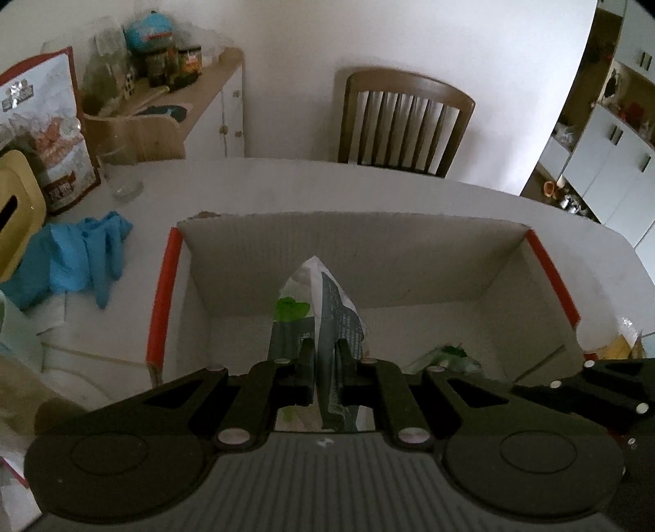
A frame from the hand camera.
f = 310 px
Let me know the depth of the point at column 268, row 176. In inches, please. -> 15.2 in
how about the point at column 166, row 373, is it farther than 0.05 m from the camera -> yes
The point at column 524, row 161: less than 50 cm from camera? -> no
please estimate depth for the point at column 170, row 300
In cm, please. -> 14.7 cm
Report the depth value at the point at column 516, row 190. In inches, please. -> 47.9 in
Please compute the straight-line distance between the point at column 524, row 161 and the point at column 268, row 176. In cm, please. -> 125.3 cm
